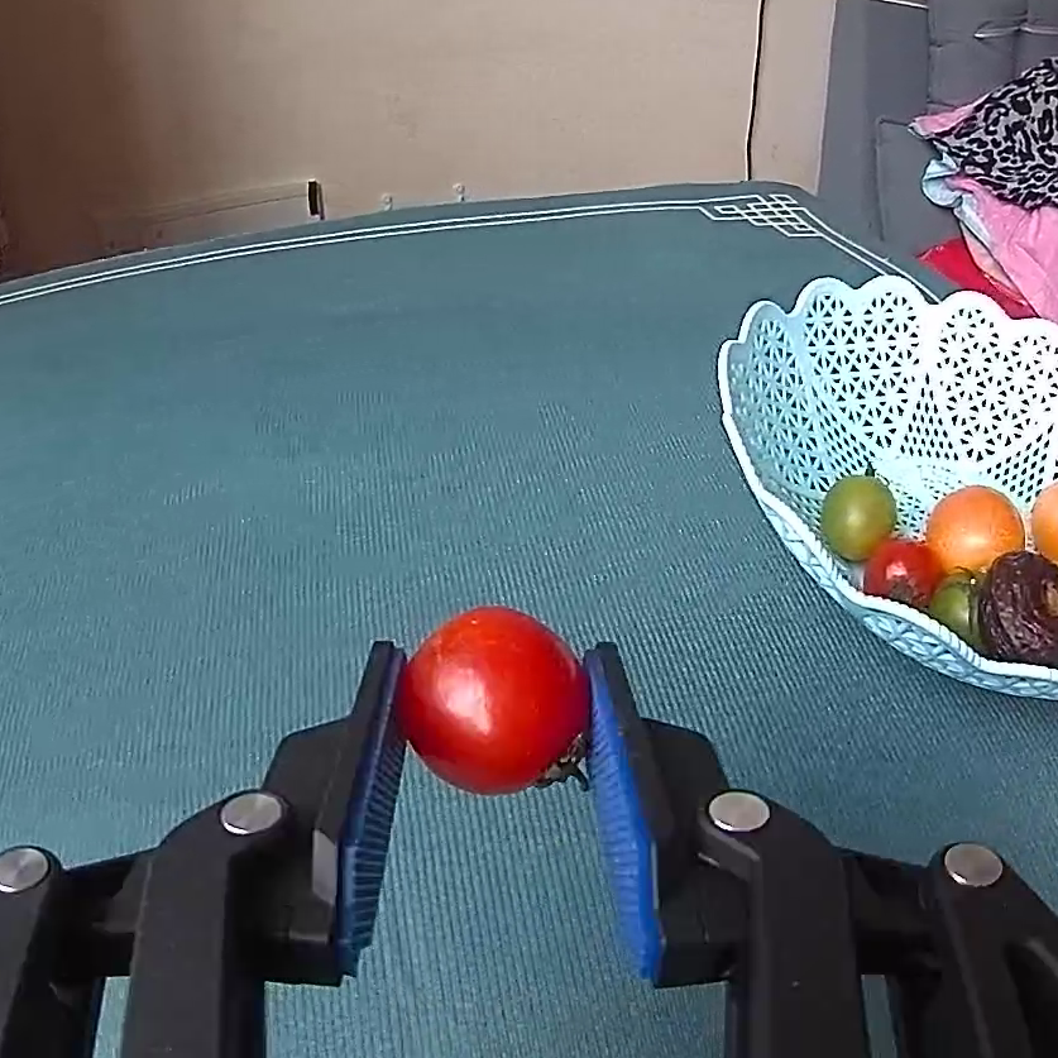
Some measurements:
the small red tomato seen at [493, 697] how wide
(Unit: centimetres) 2.7 centimetres
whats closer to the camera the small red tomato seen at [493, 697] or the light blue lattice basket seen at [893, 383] The small red tomato
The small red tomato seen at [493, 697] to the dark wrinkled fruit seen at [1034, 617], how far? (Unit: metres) 0.164 metres
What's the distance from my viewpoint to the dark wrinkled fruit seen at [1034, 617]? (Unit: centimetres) 17.3 centimetres
